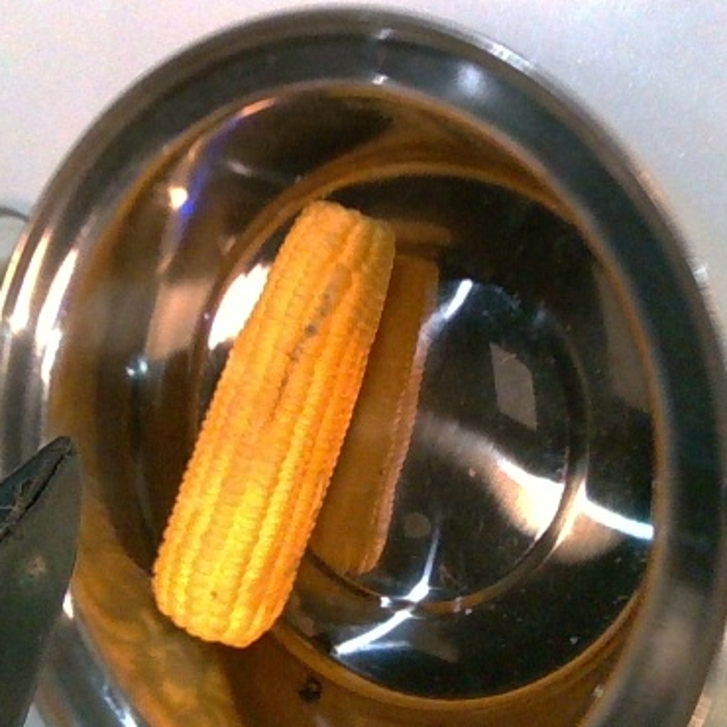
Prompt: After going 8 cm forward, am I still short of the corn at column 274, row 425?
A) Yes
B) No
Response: A

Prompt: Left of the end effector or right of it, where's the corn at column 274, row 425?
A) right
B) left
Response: B

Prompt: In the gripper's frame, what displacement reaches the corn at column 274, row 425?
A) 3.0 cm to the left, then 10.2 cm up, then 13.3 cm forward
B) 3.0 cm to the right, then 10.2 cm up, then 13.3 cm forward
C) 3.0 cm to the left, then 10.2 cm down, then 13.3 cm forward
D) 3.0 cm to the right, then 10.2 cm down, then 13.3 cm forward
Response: C

